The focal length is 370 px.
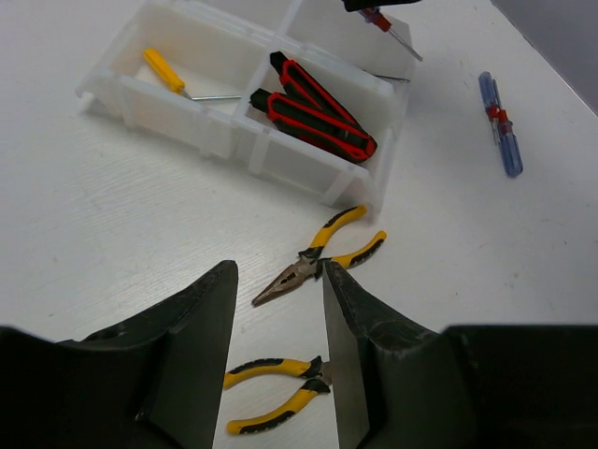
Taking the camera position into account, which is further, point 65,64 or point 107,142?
point 65,64

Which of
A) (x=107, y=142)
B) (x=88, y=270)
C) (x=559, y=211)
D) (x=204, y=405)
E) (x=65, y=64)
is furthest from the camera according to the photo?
(x=559, y=211)

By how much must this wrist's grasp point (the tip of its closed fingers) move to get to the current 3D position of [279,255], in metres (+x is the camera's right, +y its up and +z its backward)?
(-0.007, -0.013, -0.241)

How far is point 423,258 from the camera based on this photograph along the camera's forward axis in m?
0.422

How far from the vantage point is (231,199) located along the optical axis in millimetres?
404

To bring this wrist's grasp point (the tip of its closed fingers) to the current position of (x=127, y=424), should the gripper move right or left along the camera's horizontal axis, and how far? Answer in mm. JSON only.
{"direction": "left", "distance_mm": 21}

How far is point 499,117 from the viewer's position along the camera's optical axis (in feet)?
1.711

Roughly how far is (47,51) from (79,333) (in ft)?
1.104

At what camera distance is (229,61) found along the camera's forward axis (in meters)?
0.423

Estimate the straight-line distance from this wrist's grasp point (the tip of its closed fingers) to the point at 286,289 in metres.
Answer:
0.225

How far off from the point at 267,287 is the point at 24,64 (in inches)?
15.01

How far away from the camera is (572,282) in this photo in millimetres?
450

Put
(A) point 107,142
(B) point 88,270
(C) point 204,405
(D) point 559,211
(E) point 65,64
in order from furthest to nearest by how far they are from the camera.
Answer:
(D) point 559,211 > (E) point 65,64 > (A) point 107,142 > (B) point 88,270 > (C) point 204,405

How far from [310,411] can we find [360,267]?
15.3 centimetres

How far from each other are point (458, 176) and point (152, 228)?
1.254 feet

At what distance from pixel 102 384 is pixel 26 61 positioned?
1.678 feet

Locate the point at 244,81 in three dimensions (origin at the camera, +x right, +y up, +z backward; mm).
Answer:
(-58, 178, -445)

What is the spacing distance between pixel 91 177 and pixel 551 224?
564 millimetres

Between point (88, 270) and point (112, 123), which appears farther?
point (112, 123)

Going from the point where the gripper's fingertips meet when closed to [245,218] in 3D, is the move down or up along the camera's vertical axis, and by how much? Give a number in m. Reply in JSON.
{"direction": "up", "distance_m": 0.027}

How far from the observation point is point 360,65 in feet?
1.676

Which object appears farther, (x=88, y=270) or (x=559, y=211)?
(x=559, y=211)

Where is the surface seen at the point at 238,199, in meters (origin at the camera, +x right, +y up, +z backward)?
(-0.059, 0.031, -0.406)

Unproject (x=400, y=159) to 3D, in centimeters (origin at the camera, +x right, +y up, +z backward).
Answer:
(14.0, 8.8, -47.2)

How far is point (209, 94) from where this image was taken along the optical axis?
44.6 centimetres

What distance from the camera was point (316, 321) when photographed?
37.1cm

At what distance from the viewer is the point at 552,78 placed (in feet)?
1.967
